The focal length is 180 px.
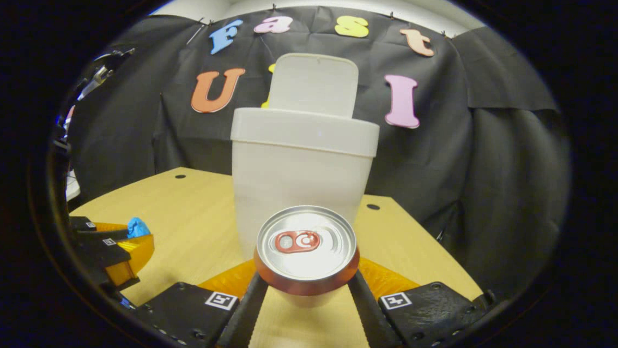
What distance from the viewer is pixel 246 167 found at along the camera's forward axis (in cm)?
20.7

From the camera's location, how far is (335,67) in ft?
1.06

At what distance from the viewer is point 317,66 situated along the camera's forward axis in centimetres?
32.7

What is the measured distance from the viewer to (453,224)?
67.9 centimetres

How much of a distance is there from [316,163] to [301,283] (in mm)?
153

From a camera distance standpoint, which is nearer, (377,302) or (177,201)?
(377,302)

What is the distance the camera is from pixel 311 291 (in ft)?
0.26

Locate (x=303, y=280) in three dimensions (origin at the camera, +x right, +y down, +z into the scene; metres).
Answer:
(-0.003, 0.065, 0.078)

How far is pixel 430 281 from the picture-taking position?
0.733ft

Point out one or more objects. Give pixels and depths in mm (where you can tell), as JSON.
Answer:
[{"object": "red pop can", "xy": [306, 251], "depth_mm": 92}, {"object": "paper", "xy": [136, 228]}]

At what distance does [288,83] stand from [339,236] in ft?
1.23

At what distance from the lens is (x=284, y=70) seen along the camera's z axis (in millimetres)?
331

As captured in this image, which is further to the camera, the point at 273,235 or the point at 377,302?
the point at 273,235

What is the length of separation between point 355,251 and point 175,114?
1.12 metres

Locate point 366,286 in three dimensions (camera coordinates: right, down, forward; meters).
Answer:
(0.036, 0.078, 0.082)

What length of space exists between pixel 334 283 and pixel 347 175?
15.2 centimetres

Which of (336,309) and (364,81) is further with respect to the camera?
(364,81)

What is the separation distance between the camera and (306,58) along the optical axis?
0.32 m
